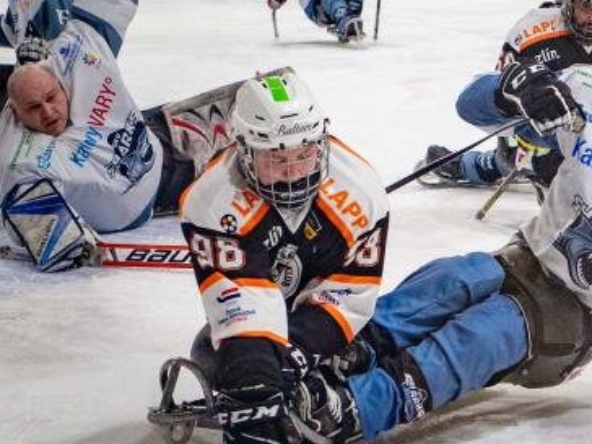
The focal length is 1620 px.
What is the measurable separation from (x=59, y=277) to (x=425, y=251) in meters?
1.21

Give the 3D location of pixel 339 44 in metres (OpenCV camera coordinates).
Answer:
(0.31, -1.26, 11.52)

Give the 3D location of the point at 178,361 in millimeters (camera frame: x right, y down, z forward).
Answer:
(-236, 280, 3259)

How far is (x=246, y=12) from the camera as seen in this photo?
13618mm

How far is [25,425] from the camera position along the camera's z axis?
144 inches

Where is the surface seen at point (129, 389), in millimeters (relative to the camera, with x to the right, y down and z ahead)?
(-398, 401, 3903)

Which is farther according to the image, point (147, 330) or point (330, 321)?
point (147, 330)

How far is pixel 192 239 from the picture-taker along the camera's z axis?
3221 millimetres

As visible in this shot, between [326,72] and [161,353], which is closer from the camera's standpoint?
[161,353]

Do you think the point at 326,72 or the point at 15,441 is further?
the point at 326,72

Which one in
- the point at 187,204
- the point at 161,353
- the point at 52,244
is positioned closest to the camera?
the point at 187,204

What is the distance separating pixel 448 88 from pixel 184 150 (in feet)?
11.2

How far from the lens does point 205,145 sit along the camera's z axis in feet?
19.6

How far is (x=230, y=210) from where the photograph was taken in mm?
3192

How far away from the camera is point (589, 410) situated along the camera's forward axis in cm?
364

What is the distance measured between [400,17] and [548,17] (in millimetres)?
7600

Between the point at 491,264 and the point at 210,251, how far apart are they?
766 mm

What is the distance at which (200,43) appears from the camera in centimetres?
1129

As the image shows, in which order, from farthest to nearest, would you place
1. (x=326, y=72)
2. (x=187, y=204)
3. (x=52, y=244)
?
(x=326, y=72), (x=52, y=244), (x=187, y=204)

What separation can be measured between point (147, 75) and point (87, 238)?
455 cm

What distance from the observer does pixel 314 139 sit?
3111mm

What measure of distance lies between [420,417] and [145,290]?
1.66 meters

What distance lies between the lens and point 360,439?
3.34 m
